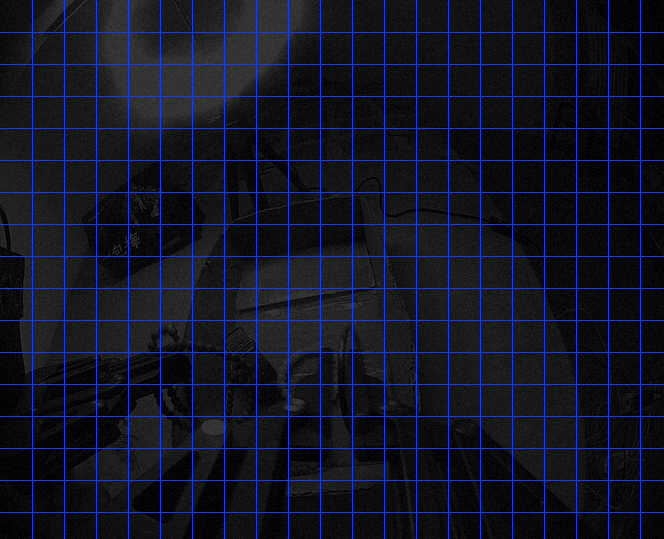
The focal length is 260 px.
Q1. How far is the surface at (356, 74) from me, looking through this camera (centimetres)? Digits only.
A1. 106.4

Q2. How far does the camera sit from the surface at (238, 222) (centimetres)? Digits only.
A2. 27.9

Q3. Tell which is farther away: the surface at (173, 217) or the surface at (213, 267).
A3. surface at (173, 217)

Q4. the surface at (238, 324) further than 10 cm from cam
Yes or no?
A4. yes

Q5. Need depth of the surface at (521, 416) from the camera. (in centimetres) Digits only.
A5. 15.9

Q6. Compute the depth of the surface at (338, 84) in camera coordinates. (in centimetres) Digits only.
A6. 110.4

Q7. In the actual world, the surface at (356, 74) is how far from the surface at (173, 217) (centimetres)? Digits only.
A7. 136.2

